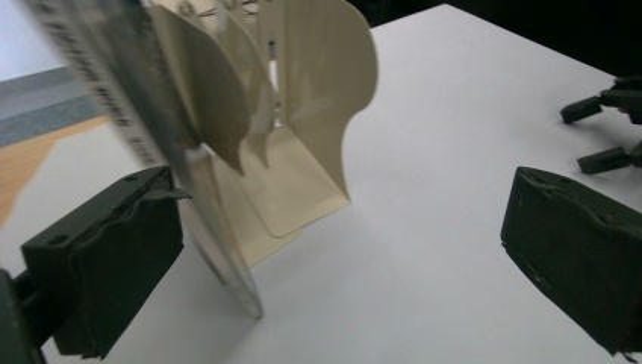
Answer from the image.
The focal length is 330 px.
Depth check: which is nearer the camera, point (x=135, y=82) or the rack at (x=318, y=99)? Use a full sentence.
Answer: Of the rack at (x=318, y=99) and point (x=135, y=82), the one nearer the lens is point (x=135, y=82).
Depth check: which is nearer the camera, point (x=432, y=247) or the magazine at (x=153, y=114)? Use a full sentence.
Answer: Of the magazine at (x=153, y=114) and point (x=432, y=247), the one nearer the lens is the magazine at (x=153, y=114).
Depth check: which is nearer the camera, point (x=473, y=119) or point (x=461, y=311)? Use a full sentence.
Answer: Of point (x=461, y=311) and point (x=473, y=119), the one nearer the lens is point (x=461, y=311).
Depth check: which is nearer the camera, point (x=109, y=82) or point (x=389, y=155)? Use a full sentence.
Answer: Of point (x=389, y=155) and point (x=109, y=82), the one nearer the lens is point (x=109, y=82).
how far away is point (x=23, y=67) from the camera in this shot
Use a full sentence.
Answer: From the viewpoint of this photo, point (x=23, y=67) is 1373 mm away.
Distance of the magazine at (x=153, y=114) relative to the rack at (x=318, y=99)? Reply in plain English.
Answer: Straight-line distance, the rack at (x=318, y=99) to the magazine at (x=153, y=114): 222 mm.
